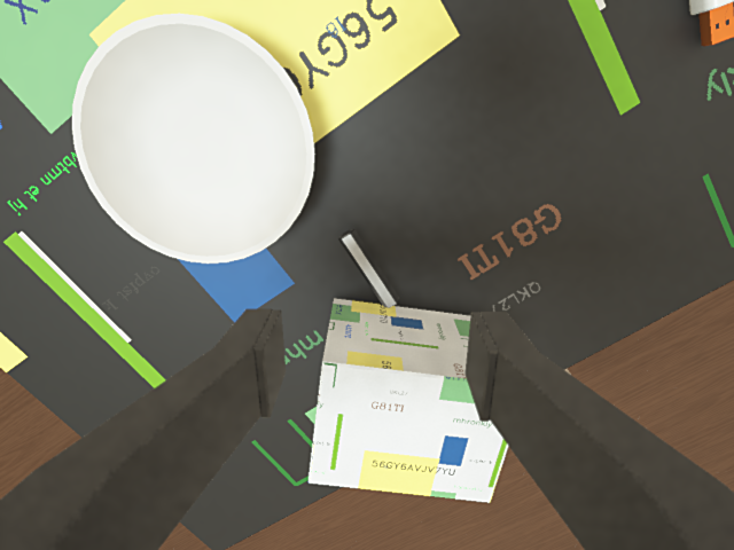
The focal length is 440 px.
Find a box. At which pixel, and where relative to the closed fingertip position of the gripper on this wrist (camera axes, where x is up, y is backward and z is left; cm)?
(401, 406), offset (-3.0, -3.7, -1.1)

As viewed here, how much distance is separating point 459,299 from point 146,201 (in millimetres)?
146

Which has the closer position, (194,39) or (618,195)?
(194,39)

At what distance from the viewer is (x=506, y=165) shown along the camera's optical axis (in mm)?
188

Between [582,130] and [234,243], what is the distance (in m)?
0.152

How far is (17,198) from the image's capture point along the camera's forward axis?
194mm

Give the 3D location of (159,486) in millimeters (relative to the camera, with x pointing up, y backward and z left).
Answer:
(-38, -78, 37)

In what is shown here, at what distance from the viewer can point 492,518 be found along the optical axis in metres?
1.345

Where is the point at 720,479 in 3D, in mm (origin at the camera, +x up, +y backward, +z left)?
(-598, -1285, -1033)

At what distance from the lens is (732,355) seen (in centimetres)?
113.4

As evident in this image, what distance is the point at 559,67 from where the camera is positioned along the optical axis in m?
0.174

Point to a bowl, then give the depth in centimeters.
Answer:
(193, 138), 18.1 centimeters

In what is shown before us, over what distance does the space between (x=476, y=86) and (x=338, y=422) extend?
5.64 inches

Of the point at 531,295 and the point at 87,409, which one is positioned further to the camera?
the point at 87,409

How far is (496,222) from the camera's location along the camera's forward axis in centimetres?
19.7

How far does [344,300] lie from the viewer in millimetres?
209

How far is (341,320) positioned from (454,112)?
99 mm

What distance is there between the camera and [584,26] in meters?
0.169

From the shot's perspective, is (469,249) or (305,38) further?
(469,249)
